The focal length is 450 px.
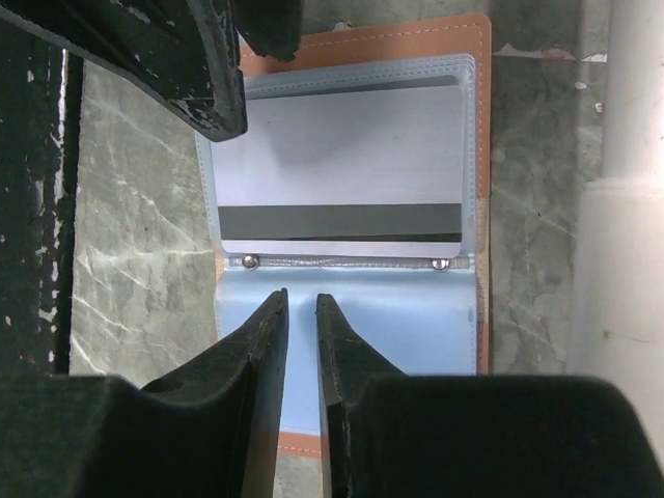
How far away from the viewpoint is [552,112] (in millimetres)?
147

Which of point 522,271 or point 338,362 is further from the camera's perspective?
point 522,271

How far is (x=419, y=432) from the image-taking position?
31mm

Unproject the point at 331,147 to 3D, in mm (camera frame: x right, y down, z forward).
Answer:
(0, -33, 147)

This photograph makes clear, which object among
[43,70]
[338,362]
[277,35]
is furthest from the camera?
[43,70]

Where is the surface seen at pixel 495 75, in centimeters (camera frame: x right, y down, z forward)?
(5.4, -5.8, 15.0)

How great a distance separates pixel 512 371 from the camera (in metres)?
0.161

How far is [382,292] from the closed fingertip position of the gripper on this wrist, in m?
0.030

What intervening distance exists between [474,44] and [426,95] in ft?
0.082

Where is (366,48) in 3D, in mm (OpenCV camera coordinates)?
(11, -67, 149)

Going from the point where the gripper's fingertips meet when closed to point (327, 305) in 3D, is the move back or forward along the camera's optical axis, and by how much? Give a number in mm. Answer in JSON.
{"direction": "back", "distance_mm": 22}

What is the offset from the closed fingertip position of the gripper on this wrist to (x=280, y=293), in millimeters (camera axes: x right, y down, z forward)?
(-6, -3, 0)

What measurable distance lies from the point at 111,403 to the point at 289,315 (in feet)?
0.449

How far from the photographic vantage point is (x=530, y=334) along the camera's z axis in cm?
15.8

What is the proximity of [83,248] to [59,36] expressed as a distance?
0.422 ft

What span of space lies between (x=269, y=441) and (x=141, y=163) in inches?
5.34

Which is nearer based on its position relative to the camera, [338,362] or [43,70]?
[338,362]

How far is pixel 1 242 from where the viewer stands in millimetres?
213

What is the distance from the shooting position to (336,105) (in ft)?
0.470

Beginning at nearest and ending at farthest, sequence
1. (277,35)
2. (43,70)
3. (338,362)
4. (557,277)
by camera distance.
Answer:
1. (338,362)
2. (277,35)
3. (557,277)
4. (43,70)

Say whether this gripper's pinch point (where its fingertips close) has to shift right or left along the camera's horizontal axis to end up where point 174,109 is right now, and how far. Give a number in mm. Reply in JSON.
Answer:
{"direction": "left", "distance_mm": 30}

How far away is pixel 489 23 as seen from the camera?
0.470 feet

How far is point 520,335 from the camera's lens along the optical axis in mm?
159

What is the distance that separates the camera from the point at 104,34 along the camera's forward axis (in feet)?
0.326

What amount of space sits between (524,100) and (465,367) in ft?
0.298

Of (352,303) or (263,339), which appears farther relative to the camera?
(352,303)

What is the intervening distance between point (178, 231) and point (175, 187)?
0.061ft
